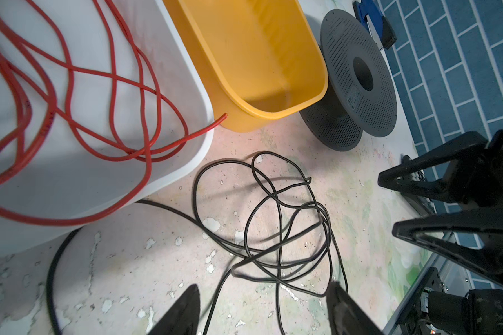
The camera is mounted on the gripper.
1. Which of the grey spool at [356, 106] and the white bin at [67, 184] is the closer one to the gripper's fingertips?
white bin
2. To reach the yellow tub at [247, 38], which vertical direction in the picture must the white bin at [67, 184] travel?
up
3. In the camera view, which way is the white bin at [67, 184] from the yellow tub at [247, 38]: left or right?
left
4. The white bin at [67, 184] stays put; to reach it, must the yellow tub at [247, 38] move farther from the camera or closer to it?
closer
